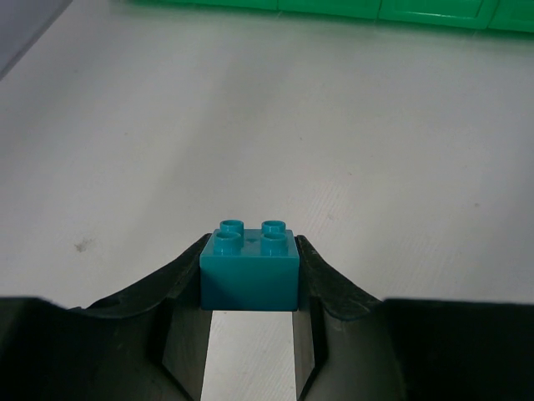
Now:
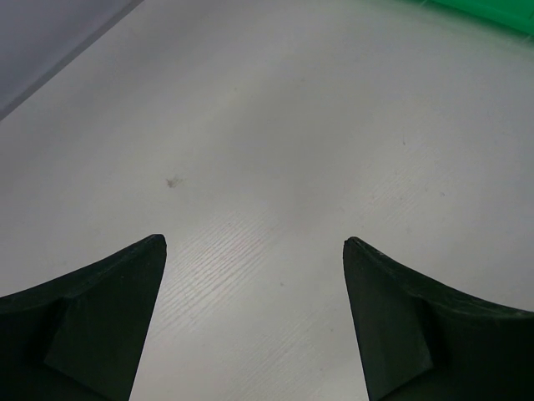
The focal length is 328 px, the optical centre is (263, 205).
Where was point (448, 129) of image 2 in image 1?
[334, 114]
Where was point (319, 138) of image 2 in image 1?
[221, 156]
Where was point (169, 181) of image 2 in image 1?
[78, 246]
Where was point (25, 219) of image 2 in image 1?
out of view
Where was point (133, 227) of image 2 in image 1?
hidden
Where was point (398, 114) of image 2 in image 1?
[286, 113]
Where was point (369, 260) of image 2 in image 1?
on the gripper
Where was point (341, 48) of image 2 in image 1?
[218, 70]
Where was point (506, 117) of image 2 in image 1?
[379, 91]
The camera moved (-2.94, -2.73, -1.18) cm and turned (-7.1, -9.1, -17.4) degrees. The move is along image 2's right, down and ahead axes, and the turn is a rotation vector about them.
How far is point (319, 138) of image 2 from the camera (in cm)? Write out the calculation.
In image 1: (221, 156)
Lens distortion: small
Without the rotation = (221, 156) rotated by (7.1, 9.1, 17.4) degrees = (295, 112)
Parallax in y = 112 - 138 = -26 px
Pixels from centre = 112 - 205 = -93 px
Depth = (focal length × move down - pixels from centre × move ahead) / parallax = (328 × (-2.73) - (-93) × (-1.18)) / (-26) = (-895.44 - 109.74) / (-26) = -1005.18 / (-26) = 38.7 cm
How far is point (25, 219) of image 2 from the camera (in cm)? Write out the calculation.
In image 1: out of view, so can't triangulate
Depth ≈ 42.2 cm
